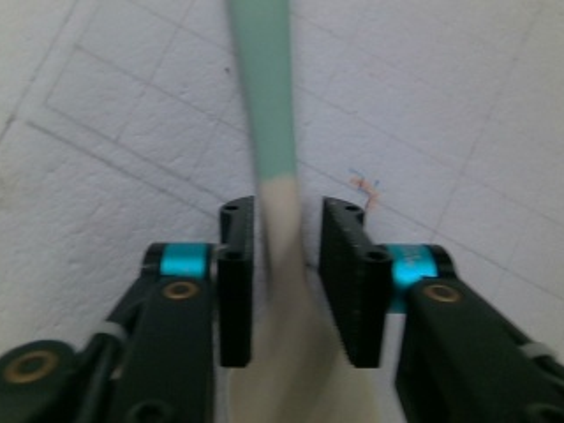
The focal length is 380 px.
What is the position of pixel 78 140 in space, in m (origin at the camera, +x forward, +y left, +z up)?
(0.106, 0.059, 0.021)

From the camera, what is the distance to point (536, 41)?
0.403ft

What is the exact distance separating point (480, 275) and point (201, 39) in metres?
0.108

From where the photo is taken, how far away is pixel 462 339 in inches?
2.26

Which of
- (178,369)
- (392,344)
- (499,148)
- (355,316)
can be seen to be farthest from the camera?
(499,148)

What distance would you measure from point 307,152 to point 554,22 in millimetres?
87

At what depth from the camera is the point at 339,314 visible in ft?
0.276

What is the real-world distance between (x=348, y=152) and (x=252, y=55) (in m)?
0.040

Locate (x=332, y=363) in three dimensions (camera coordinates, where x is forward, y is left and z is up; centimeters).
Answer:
(9.6, -1.2, -3.8)

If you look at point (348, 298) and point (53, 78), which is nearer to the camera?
point (348, 298)

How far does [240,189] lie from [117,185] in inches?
1.39

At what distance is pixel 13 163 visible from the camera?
0.339 ft

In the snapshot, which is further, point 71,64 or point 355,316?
point 71,64

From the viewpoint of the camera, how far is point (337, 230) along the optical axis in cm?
8.6

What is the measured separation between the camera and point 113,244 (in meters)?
0.105

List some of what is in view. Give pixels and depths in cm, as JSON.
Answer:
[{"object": "green handle", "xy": [263, 90], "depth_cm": 11.2}]

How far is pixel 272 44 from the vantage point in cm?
11.3

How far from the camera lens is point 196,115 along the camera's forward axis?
11.0 cm
